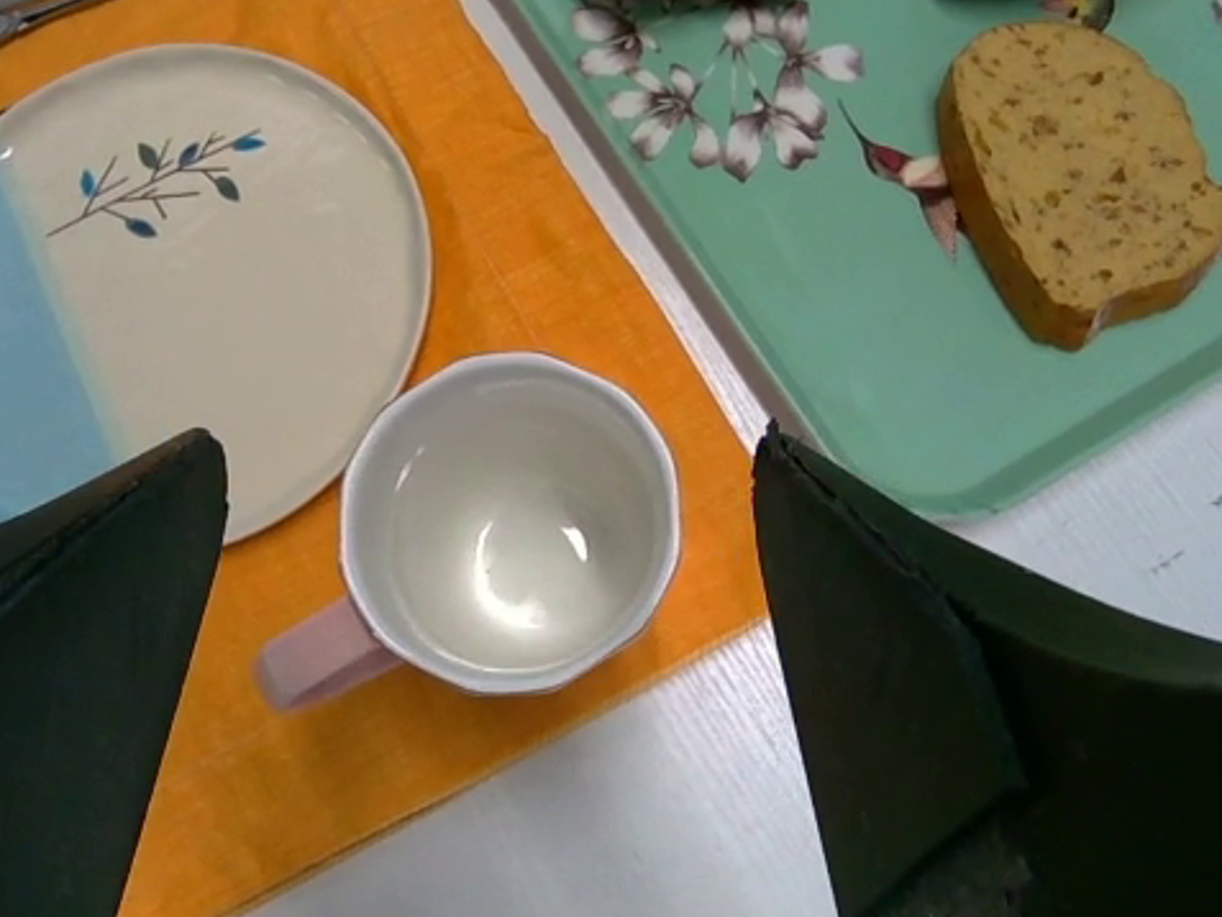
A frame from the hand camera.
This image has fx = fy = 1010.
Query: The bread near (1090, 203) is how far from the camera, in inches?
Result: Roughly 13.7 inches.
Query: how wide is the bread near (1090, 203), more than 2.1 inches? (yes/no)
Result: yes
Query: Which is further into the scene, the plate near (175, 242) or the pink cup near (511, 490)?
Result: Farther: the plate
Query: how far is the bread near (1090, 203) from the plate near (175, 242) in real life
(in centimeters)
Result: Close to 33.6 centimeters.
